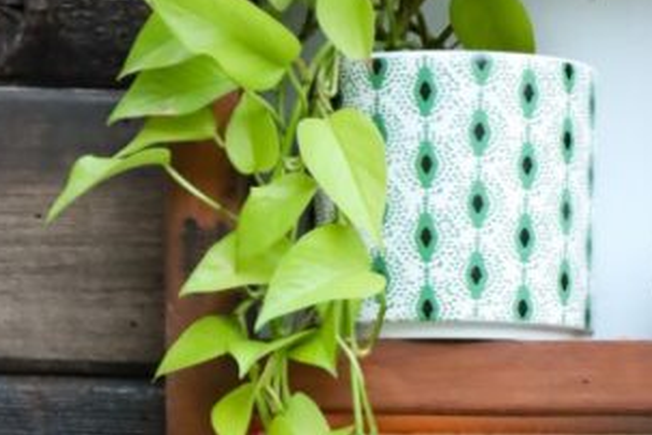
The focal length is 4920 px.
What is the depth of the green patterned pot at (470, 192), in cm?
234.0
